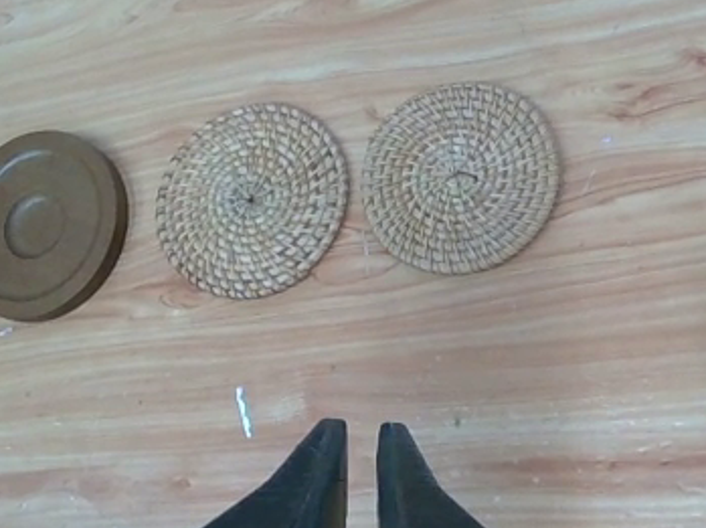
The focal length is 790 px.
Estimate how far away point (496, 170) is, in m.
0.376
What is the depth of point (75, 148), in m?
0.437
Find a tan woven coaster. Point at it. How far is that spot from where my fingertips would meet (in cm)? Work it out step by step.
Where the fingertips would meet: at (360, 442), depth ≈ 14.9 cm
Tan woven coaster: at (253, 187), depth ≈ 40.9 cm
Ahead = object depth - fingertip depth = 40.9 - 14.9 = 26.0 cm
Right of the fingertips ≈ -6.7 cm
Down from the fingertips ≈ -9.8 cm
Distance = sqrt(ahead^2 + right^2 + down^2) = sqrt(26.0^2 + (-6.7)^2 + (-9.8)^2) = 28.6 cm
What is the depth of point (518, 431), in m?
0.354
